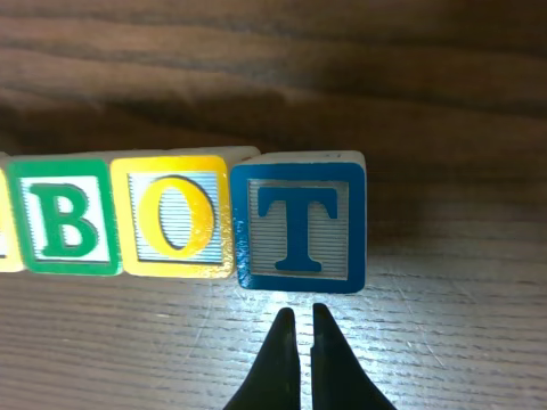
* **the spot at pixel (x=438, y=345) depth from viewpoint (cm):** 11
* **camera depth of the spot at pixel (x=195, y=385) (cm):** 14
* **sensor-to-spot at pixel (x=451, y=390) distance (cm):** 11
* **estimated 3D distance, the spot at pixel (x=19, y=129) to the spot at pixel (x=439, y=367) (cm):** 16
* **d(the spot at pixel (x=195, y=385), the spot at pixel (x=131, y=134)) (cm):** 9
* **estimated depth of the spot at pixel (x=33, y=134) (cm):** 13
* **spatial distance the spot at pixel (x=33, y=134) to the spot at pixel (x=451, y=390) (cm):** 16
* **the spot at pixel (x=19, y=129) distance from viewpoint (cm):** 13
